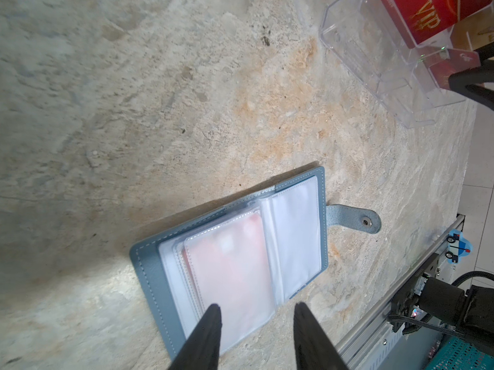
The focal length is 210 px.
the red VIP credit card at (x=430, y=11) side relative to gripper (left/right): right
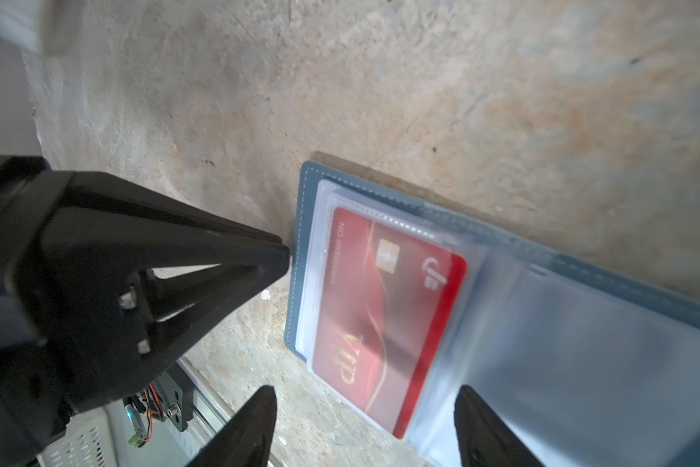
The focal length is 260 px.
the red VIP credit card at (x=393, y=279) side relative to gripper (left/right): right
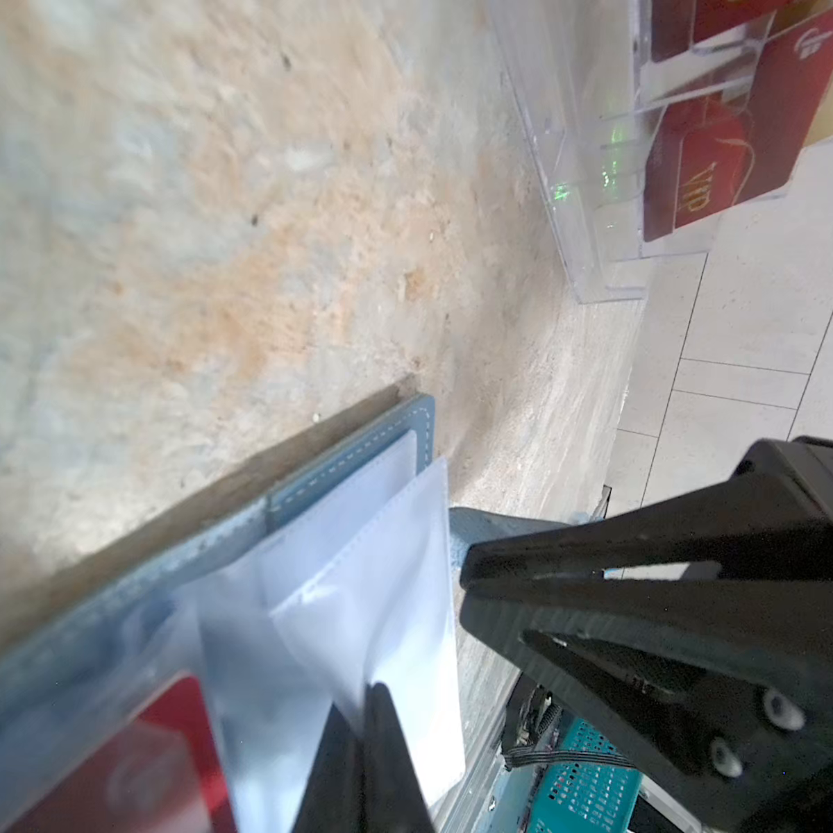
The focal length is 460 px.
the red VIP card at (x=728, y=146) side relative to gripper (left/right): right
